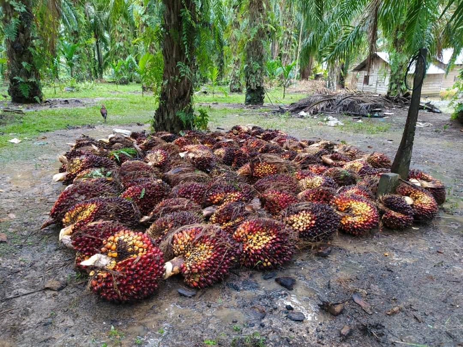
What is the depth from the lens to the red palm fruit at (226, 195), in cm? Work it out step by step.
Opposite edges: (204, 195), (254, 193)
True span parallel to the image plane ≈ 40.2 cm
Apparent span = sqrt((254 - 204)^2 + (195 - 193)^2) = 50 px
Focal length ≈ 320 px
Distance from the camera = focal length * true span / apparent span = 320 * 40.2 / 50 = 257.3 cm
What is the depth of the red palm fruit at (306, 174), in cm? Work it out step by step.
Opposite edges: (296, 179), (314, 172)
True span parallel to the image plane ≈ 18.5 cm
Apparent span = sqrt((314 - 296)^2 + (179 - 172)^2) = 19 px
Distance from the camera = focal length * true span / apparent span = 320 * 18.5 / 19 = 311.6 cm
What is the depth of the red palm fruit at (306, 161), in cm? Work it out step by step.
Opposite edges: (294, 165), (318, 155)
True span parallel to the image plane ≈ 29.3 cm
Apparent span = sqrt((318 - 294)^2 + (165 - 155)^2) = 26 px
Distance from the camera = focal length * true span / apparent span = 320 * 29.3 / 26 = 360.6 cm
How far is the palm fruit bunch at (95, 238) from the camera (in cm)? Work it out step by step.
Opposite edges: (73, 249), (120, 223)
True span parallel to the image plane ≈ 30.9 cm
Apparent span = sqrt((120 - 73)^2 + (249 - 223)^2) = 54 px
Distance from the camera = focal length * true span / apparent span = 320 * 30.9 / 54 = 183.1 cm
